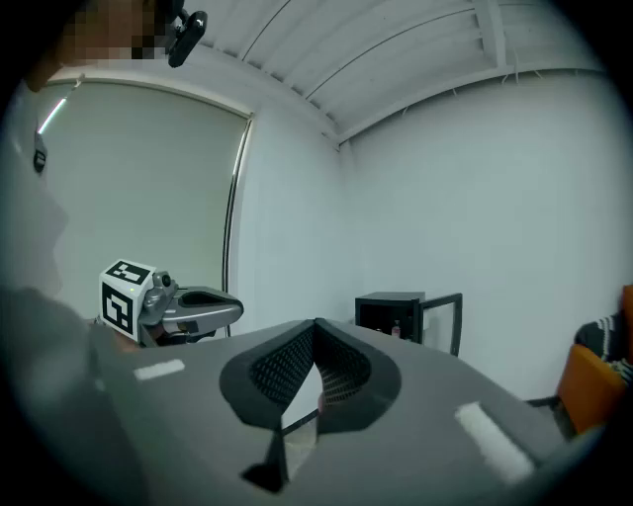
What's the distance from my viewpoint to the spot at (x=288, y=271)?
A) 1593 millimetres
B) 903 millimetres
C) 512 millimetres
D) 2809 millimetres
B
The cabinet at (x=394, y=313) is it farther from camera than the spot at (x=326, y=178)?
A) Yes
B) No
B
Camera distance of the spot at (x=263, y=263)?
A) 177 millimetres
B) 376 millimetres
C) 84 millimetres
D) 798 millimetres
D
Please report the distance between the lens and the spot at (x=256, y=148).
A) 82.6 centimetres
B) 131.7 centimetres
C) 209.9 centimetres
A
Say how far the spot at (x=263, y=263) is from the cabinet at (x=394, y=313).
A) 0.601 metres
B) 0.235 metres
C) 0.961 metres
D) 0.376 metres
C
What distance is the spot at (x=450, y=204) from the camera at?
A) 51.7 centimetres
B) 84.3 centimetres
B
